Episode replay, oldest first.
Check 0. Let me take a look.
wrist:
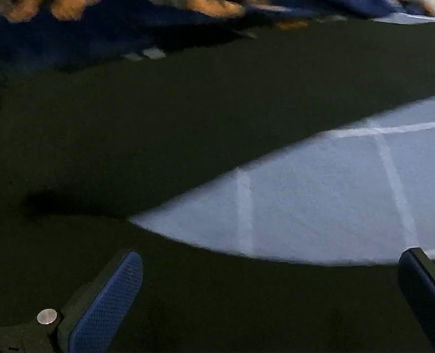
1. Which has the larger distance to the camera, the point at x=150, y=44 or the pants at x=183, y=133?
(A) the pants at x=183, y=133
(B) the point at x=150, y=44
(B) the point at x=150, y=44
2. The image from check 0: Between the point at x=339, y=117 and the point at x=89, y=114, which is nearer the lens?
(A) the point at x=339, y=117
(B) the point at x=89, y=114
(A) the point at x=339, y=117
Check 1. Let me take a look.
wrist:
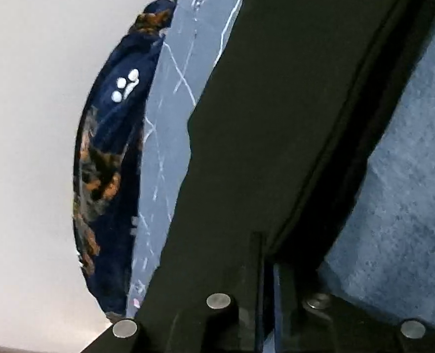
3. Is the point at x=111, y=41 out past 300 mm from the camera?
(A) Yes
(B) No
(A) Yes
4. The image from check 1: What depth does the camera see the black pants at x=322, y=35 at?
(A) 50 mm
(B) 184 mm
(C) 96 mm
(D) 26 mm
(C) 96 mm
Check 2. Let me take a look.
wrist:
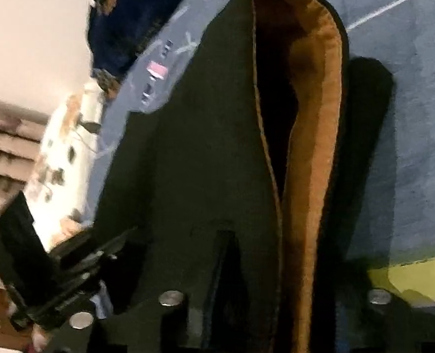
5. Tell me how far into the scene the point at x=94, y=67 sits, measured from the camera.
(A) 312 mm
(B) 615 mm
(B) 615 mm
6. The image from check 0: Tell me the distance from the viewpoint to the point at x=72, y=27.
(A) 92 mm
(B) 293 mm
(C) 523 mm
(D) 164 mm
(B) 293 mm
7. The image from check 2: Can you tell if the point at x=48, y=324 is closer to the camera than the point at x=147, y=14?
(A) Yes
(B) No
(A) Yes
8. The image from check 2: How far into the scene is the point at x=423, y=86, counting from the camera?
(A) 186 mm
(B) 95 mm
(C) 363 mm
(B) 95 mm
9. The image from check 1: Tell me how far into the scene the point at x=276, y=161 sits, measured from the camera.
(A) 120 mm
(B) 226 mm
(A) 120 mm
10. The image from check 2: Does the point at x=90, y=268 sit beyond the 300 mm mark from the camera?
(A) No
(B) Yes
(A) No
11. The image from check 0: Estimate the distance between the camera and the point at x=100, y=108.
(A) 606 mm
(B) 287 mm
(B) 287 mm
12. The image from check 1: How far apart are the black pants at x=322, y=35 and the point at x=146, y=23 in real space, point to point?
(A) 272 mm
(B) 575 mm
(B) 575 mm
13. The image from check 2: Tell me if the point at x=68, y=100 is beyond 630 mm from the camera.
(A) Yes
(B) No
(A) Yes
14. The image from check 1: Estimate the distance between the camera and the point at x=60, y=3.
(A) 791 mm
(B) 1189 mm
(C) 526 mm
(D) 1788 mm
(C) 526 mm
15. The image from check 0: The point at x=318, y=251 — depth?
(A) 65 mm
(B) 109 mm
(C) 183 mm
(C) 183 mm
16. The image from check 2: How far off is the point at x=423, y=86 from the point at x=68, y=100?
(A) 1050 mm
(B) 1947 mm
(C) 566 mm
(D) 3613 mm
(A) 1050 mm
